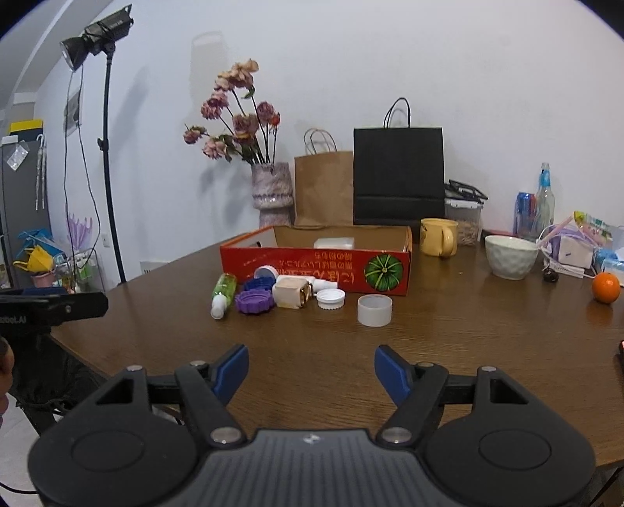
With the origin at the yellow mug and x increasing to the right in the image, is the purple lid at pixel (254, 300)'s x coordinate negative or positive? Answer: negative
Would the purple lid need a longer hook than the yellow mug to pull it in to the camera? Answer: no
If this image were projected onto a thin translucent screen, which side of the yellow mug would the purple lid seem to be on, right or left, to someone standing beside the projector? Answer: left
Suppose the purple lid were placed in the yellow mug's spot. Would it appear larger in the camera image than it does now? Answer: no
